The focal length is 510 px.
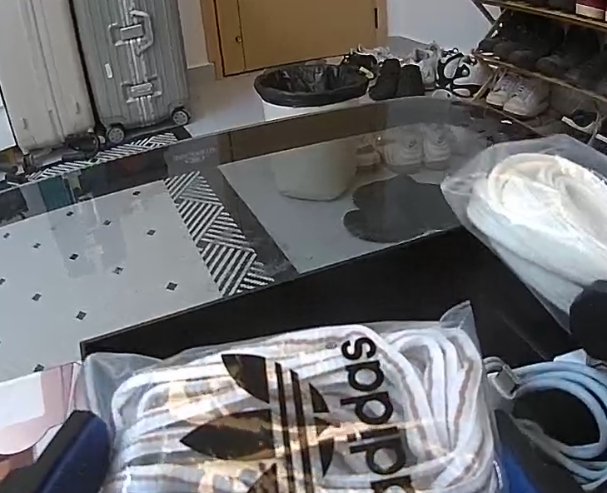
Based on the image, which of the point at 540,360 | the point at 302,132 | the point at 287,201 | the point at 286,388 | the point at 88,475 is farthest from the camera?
the point at 302,132

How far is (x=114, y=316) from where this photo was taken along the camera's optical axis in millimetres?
287

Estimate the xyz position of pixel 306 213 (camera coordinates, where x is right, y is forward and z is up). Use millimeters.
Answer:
(2, 378, 24)

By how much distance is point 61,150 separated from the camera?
5.427 ft

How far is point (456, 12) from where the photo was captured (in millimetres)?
2018

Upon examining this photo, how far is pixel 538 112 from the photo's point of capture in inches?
64.22

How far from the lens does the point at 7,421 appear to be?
0.705ft

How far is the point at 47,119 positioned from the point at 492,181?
70.01 inches

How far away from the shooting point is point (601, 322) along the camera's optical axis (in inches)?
3.78

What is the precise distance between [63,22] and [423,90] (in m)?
1.30

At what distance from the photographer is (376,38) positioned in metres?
2.52

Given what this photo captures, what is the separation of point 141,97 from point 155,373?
1.73 m

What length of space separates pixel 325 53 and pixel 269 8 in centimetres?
38.7

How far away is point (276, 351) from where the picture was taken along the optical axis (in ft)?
0.38

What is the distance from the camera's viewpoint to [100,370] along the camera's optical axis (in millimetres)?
119

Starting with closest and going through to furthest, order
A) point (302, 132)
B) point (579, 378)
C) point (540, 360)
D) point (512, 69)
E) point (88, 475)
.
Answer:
point (88, 475) → point (579, 378) → point (540, 360) → point (302, 132) → point (512, 69)

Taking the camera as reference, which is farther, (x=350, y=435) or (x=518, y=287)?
(x=518, y=287)

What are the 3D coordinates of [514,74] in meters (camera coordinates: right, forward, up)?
(0.766, 1.674, 0.630)

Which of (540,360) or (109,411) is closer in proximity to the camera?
(109,411)

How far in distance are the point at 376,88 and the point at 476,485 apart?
6.305 ft

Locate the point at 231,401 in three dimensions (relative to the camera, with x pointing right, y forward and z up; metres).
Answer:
(-0.015, 0.105, -0.033)

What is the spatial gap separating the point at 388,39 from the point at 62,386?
2604mm

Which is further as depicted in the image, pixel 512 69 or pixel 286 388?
pixel 512 69
